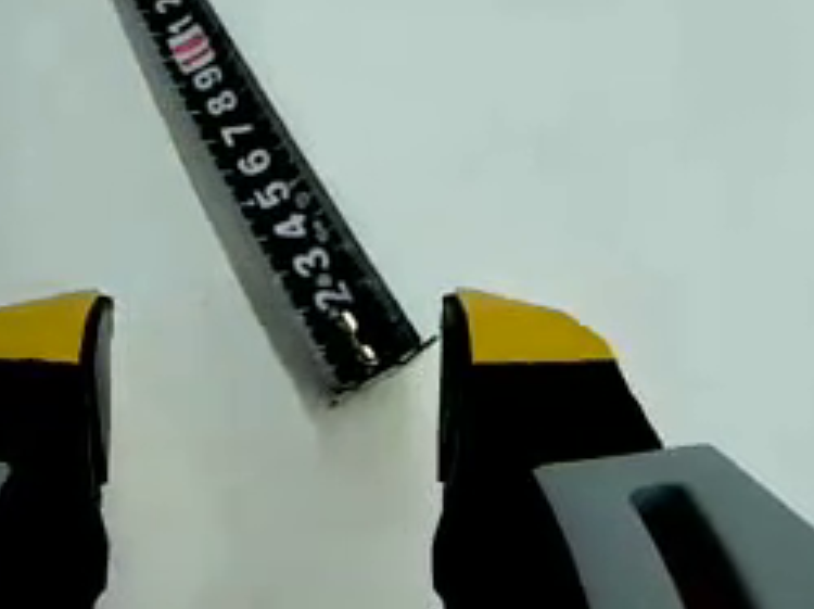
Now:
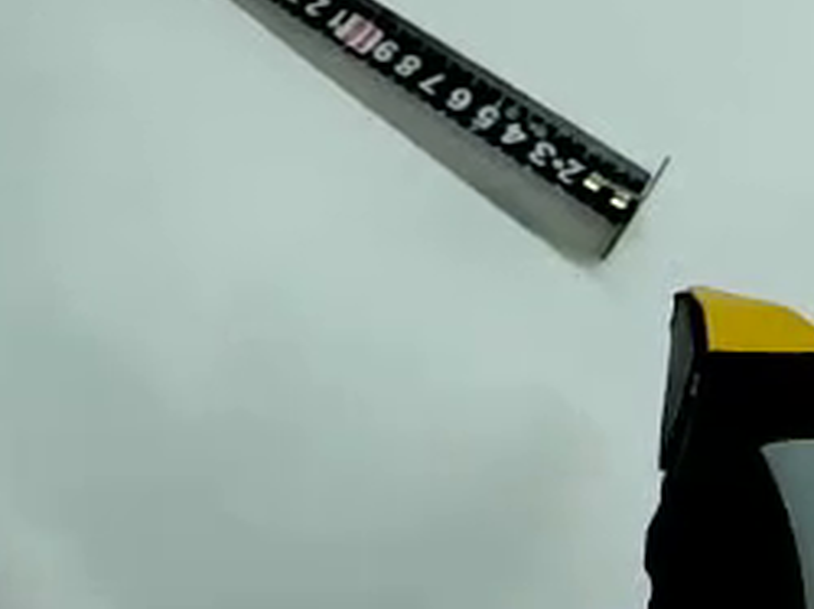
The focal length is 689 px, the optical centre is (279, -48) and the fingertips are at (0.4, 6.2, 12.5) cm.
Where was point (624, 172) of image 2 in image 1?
[393, 321]
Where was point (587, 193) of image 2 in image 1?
[336, 331]
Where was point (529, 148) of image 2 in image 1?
[300, 249]
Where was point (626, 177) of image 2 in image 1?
[392, 329]
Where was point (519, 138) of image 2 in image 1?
[296, 233]
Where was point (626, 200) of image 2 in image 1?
[376, 359]
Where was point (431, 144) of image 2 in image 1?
[211, 206]
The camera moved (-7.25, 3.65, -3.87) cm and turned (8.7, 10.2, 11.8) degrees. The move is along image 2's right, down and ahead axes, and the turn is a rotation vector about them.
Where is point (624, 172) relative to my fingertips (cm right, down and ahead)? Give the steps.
Same point in image 1: (393, 321)
Lens distortion: noticeable, but triangulation still works here
Corrected for the turn = (393, 321) rotated by (-8.7, -10.2, -11.8) degrees = (364, 435)
Parallax in y = 435 − 172 = 263 px
Pixels from centre = 435 − (-48) = 483 px
Depth = (focal length × move down − pixels from centre × move ahead) / parallax = (689 × 3.65 − 483 × (-3.87)) / 263 = (2514.85 − (-1869.21)) / 263 = 4384.06 / 263 = 16.7 cm
Right of the camera ≈ 9.6 cm
Down from the camera ≈ 6.1 cm
Offset = (right, down, depth) − fingertips = (9.6, 6.1, 16.7) − (0.4, 6.2, 12.5) = (9.2, -0.1, 4.2) cm
Between the fingers? no
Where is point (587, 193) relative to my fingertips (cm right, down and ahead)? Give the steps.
Same point in image 1: (336, 331)
Lens distortion: too large to triangulate
Depth ≈ 15.9 cm
Right of the camera ≈ 8.0 cm
Down from the camera ≈ 6.3 cm
Offset = (right, down, depth) − fingertips = (8.0, 6.3, 15.9) − (0.4, 6.2, 12.5) = (7.6, 0.1, 3.4) cm
Between the fingers? no
